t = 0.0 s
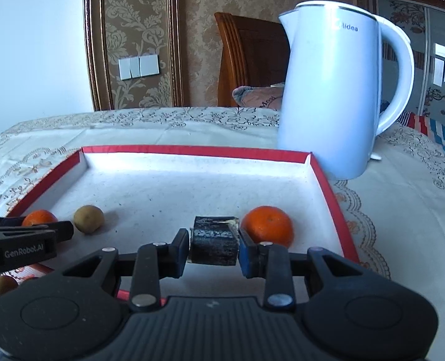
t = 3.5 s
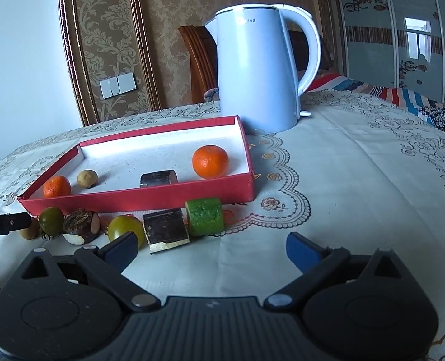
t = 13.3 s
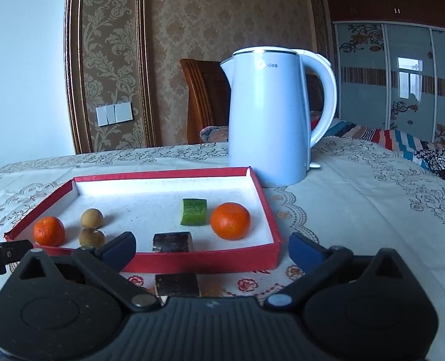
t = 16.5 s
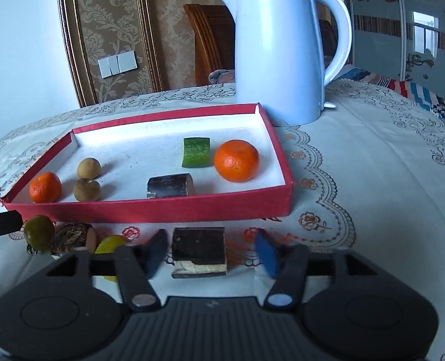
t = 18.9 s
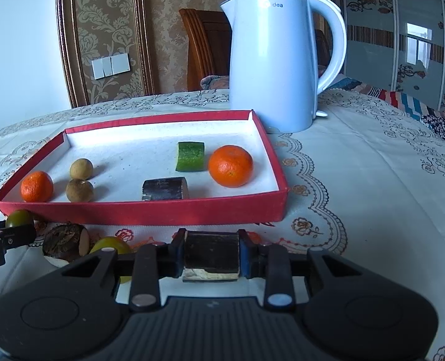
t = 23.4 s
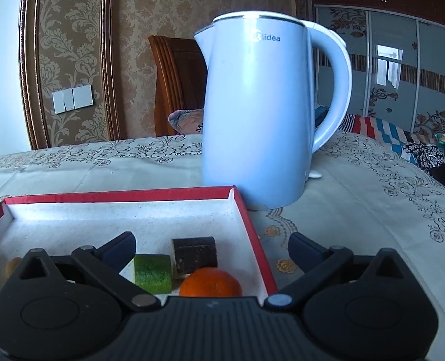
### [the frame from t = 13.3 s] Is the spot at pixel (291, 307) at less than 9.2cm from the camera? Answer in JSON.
{"value": true}

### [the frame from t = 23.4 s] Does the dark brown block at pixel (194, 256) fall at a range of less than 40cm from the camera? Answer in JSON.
{"value": true}

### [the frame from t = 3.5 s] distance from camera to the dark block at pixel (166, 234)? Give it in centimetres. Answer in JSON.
{"value_cm": 17.4}

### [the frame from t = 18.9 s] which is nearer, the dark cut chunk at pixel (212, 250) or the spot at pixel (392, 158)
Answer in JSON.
{"value": "dark cut chunk at pixel (212, 250)"}

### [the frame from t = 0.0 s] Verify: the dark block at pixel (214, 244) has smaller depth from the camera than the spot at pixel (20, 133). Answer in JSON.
{"value": true}

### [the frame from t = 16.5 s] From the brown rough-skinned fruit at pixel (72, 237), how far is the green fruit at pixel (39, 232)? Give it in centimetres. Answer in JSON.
{"value_cm": 4.6}

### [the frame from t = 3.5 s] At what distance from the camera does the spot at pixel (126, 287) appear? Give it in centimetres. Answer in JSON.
{"value_cm": 6.1}

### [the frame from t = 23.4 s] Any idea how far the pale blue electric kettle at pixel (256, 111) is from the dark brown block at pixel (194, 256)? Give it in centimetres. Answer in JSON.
{"value_cm": 16.3}

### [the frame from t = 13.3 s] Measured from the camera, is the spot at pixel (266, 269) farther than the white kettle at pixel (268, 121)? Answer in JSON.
{"value": false}

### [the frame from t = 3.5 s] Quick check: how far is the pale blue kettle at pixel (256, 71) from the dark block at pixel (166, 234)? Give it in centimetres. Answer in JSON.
{"value_cm": 30.2}

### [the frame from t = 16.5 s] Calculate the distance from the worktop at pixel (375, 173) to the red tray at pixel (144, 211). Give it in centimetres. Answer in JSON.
{"value_cm": 23.7}

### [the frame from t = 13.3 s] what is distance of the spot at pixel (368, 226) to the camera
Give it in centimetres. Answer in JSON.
{"value_cm": 24.9}

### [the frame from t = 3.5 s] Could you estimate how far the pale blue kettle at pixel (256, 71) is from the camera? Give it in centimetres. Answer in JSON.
{"value_cm": 35.1}

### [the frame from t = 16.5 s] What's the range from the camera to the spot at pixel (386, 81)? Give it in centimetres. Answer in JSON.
{"value_cm": 155.6}

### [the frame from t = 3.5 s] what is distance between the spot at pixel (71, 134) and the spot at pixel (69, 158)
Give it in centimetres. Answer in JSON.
{"value_cm": 37.2}

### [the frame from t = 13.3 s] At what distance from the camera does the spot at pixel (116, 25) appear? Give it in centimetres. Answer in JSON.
{"value_cm": 82.5}

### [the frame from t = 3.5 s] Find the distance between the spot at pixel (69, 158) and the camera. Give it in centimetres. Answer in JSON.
{"value_cm": 35.9}

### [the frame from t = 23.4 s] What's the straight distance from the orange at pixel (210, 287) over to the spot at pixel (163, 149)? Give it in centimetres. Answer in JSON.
{"value_cm": 35.7}

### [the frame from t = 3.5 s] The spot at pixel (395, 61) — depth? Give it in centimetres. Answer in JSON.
{"value_cm": 220.8}

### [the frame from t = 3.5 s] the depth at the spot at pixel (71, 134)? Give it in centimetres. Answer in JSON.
{"value_cm": 63.8}

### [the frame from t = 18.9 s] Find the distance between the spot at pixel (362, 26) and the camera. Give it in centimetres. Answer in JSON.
{"value_cm": 231.0}

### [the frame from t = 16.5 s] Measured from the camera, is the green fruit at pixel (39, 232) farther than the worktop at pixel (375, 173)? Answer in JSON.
{"value": false}

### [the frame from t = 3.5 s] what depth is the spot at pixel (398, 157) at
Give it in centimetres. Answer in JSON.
{"value_cm": 26.6}

